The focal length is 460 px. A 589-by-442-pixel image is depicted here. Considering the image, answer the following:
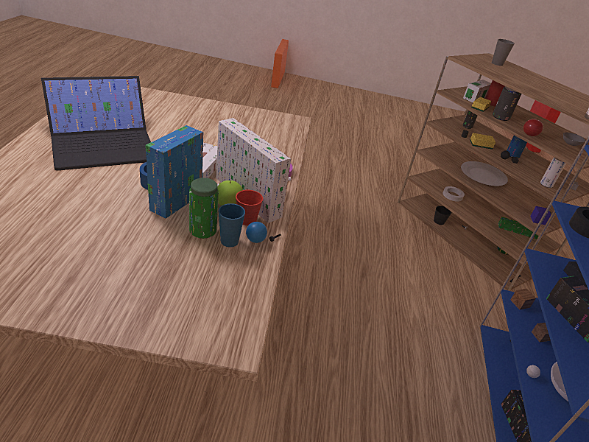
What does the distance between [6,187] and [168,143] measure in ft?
1.62

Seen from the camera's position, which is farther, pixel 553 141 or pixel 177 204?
pixel 553 141

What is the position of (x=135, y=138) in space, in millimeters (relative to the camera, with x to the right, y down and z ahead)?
(-542, -282, 1568)

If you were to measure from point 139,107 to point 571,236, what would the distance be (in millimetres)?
1467

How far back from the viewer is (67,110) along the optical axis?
4.962 ft

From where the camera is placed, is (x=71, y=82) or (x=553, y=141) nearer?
(x=71, y=82)

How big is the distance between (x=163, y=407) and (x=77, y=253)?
2.113 feet

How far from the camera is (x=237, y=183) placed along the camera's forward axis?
132.6cm

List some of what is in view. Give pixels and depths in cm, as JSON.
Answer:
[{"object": "cup", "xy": [230, 225], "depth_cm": 115.8}, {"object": "box", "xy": [252, 166], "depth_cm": 128.3}]

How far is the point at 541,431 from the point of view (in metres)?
1.35

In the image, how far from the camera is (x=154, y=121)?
170.8 centimetres

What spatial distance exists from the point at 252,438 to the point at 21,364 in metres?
0.81

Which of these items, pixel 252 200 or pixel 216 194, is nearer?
pixel 216 194

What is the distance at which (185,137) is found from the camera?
1223mm

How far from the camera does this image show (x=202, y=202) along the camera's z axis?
3.759 feet

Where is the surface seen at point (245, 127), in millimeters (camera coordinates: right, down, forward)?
(-142, -269, 1334)

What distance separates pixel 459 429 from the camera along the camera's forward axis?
5.141 feet

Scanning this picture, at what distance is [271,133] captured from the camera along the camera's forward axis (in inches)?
69.47
